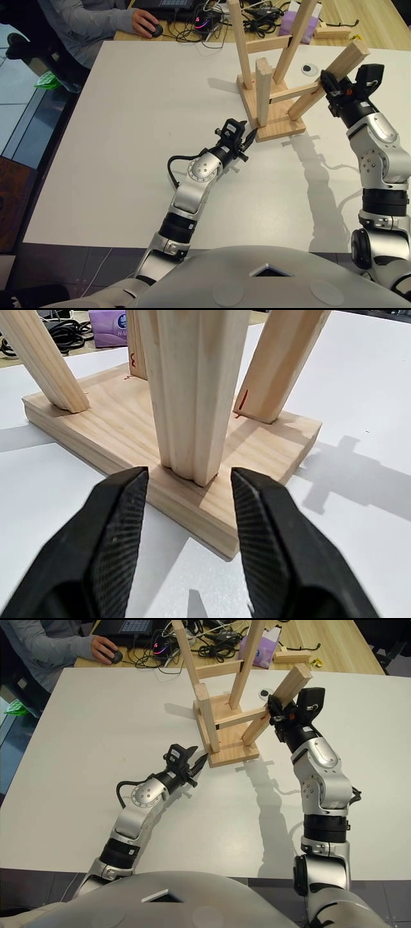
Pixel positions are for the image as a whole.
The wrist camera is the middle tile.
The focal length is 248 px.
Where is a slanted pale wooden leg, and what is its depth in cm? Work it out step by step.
Position in the image: (281, 345)
Edges: (265, 323), (312, 347)
Size in pixels = √((312 − 265)² + (347 − 323)²) = 53 px
Real size ≈ 3.8 cm
Distance from the camera = focal length × real size ÷ size in pixels = 248 × 3.8 ÷ 53 = 17.8 cm
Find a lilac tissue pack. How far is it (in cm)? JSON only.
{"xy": [115, 322], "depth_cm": 45.1}
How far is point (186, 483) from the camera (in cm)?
15.1
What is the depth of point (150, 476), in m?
0.154
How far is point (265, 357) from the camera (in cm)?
19.4
